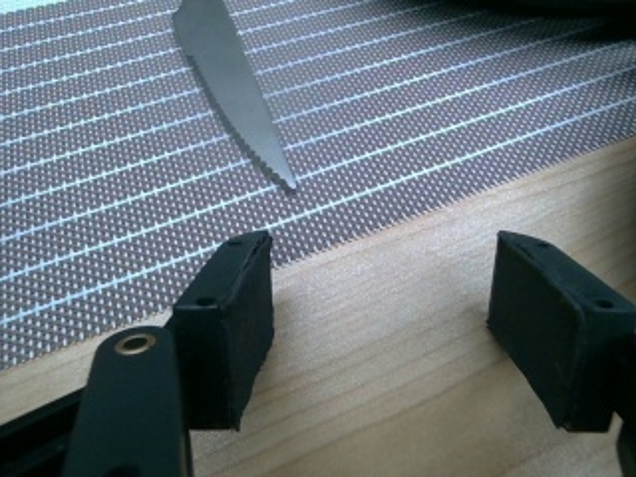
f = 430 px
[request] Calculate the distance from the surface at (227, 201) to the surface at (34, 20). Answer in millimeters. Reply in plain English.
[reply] Straight-line distance, the surface at (227, 201) to the surface at (34, 20): 125 mm.
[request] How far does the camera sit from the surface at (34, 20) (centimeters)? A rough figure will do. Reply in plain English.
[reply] The camera is separated from the surface at (34, 20) by 18 cm.
